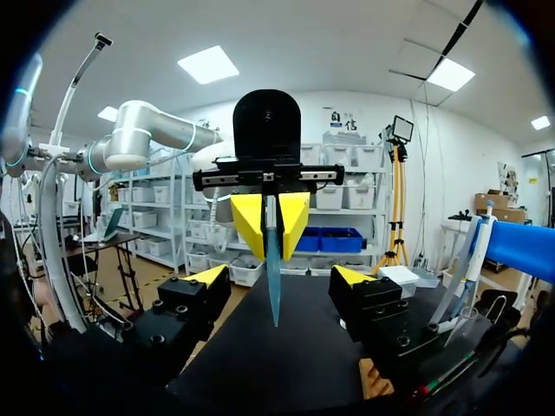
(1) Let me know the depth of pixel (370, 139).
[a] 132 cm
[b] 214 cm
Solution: [b] 214 cm
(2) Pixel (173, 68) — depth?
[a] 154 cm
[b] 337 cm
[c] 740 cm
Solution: [a] 154 cm
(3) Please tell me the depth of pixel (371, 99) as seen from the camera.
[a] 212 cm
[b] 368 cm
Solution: [a] 212 cm
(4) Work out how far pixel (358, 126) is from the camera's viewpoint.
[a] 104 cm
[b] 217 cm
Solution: [b] 217 cm
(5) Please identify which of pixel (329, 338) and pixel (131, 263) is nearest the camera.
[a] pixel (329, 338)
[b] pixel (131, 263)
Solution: [a] pixel (329, 338)
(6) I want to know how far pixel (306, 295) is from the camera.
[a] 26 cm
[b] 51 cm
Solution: [b] 51 cm
